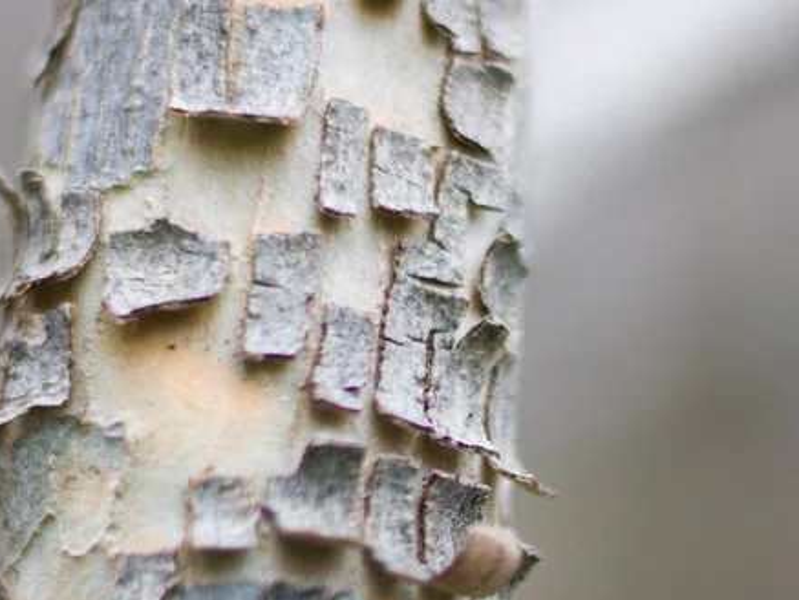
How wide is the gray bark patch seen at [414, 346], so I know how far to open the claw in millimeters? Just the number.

7

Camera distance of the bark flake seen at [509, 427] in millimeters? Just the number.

204

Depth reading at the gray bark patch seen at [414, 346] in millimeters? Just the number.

187

